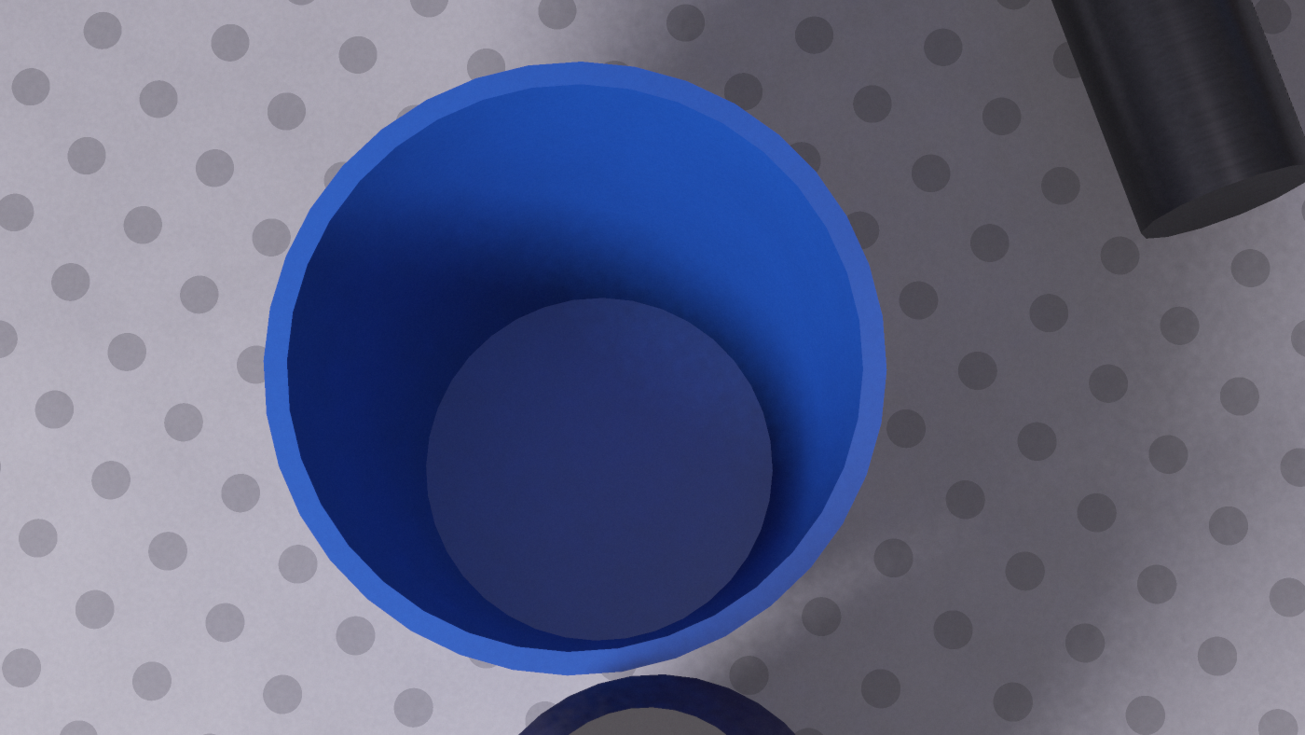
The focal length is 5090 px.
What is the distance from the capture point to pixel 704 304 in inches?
28.41

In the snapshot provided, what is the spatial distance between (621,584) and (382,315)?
0.06m

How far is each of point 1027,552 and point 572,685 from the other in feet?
0.22

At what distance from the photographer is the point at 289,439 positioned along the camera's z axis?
0.65 m

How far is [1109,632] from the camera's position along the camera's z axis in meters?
0.73

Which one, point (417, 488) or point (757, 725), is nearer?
point (757, 725)

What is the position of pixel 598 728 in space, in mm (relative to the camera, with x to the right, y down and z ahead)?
(-6, 42, 596)

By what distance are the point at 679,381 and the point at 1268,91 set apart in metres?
0.09

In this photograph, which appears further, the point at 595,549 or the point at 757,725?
the point at 595,549

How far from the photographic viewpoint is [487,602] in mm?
724

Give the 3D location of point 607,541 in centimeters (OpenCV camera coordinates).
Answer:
(-0.6, 2.5, 72.8)

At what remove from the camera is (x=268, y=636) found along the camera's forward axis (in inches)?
28.76

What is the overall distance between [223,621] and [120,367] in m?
0.04

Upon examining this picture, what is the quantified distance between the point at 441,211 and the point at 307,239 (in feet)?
0.11

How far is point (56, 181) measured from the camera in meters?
0.74

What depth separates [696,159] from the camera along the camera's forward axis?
671 mm

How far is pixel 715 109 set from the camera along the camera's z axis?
655 millimetres

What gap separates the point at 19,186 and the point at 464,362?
0.234ft

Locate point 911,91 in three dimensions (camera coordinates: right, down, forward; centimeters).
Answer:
(3.8, -4.0, 74.2)

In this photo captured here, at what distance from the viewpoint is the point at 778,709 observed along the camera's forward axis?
727 mm
